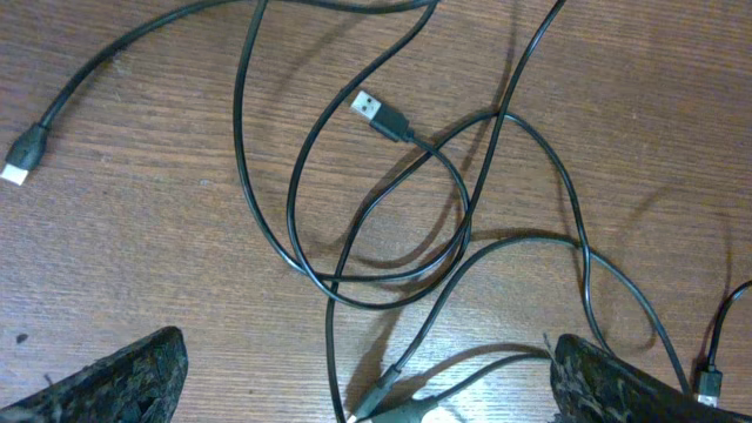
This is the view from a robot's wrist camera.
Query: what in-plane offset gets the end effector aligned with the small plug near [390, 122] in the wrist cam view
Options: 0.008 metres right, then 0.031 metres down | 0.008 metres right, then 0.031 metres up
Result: 0.008 metres right, then 0.031 metres up
